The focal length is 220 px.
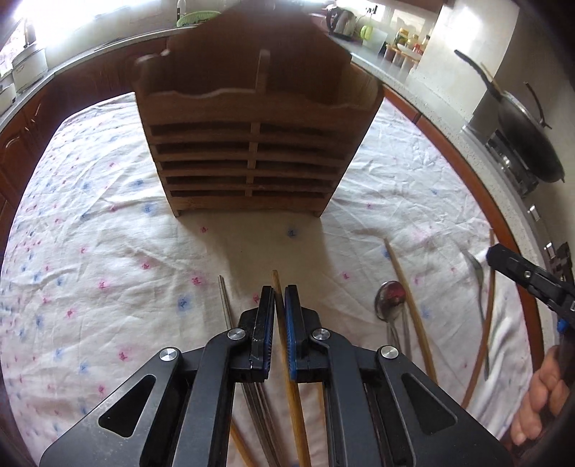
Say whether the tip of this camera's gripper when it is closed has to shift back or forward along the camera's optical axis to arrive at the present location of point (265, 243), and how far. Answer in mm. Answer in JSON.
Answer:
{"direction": "forward", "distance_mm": 60}

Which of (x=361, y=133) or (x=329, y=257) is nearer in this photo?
(x=361, y=133)

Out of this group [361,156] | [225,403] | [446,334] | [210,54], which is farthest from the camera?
[361,156]

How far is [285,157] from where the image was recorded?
5.84 inches

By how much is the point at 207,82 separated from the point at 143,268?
156 mm

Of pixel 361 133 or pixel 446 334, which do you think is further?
pixel 446 334

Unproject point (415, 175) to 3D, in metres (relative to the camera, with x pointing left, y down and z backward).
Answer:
(-0.219, -0.094, -0.291)

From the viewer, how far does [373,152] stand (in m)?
0.30

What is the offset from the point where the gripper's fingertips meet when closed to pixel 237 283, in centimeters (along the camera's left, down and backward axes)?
(3.0, 0.2, -3.8)

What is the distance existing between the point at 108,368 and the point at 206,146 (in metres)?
0.18

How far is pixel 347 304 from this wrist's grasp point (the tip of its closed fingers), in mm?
77

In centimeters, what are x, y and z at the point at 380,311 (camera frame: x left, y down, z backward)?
(-9.0, 6.5, -17.0)

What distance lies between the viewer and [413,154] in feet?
1.06

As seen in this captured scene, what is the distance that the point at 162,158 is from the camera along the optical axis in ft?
0.44

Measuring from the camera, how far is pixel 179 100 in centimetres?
9.9

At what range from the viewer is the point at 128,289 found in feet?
0.48

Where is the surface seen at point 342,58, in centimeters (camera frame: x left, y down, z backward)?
(-5.2, -14.0, -12.8)

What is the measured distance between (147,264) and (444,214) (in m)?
0.38

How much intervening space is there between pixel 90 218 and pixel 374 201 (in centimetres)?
31.7

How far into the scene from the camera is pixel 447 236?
238 mm

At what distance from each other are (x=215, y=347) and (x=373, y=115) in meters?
0.15

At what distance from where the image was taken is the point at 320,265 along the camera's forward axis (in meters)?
0.19

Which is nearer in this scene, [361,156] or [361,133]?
[361,133]

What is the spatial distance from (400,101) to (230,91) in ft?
2.10

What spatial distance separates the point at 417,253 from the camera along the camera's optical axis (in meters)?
0.21

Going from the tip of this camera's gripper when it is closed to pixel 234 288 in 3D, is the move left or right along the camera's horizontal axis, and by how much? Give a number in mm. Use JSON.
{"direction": "left", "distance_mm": 33}

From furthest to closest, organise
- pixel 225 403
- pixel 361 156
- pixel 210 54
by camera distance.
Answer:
pixel 361 156
pixel 210 54
pixel 225 403
